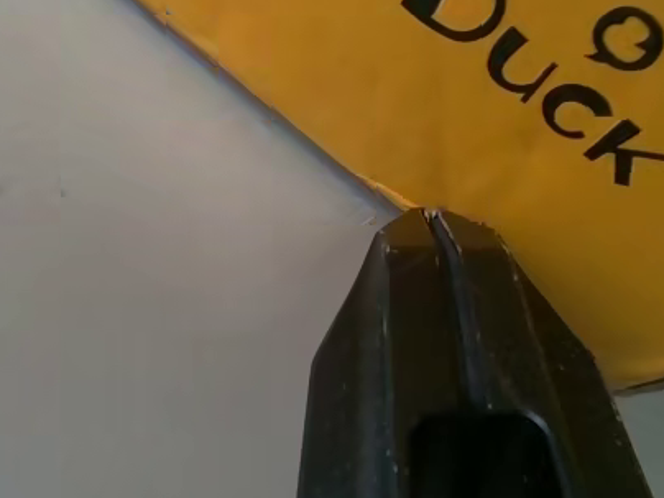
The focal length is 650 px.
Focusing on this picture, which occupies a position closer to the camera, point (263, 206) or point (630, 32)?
point (630, 32)

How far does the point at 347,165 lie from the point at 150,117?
0.112 ft

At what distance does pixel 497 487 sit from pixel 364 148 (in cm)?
5.3

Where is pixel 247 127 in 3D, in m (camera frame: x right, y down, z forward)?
(-0.014, -0.020, 0.107)

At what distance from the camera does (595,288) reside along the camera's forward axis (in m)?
0.09

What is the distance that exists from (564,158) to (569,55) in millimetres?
14

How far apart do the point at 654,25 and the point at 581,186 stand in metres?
0.02

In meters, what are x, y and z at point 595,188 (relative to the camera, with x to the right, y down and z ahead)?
(0.035, -0.008, 0.083)

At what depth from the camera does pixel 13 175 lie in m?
0.10

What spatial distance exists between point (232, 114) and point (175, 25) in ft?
0.06

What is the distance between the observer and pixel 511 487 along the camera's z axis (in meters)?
0.06

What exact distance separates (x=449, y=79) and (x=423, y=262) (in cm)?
2.7

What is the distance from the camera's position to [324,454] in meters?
0.06

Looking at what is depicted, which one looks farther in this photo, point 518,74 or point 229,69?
point 229,69

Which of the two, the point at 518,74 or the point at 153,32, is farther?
the point at 153,32

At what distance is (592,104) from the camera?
3.04 inches

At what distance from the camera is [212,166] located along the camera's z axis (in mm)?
107

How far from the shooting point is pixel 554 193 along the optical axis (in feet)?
0.28

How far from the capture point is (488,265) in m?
0.07

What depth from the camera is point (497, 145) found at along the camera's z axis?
0.09 m

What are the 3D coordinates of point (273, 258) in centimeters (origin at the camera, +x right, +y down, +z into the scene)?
(-0.9, 0.1, 10.6)
